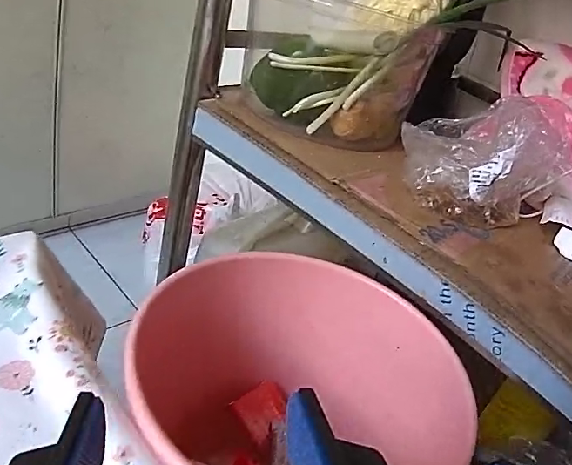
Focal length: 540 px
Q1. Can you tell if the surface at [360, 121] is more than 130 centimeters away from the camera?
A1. No.

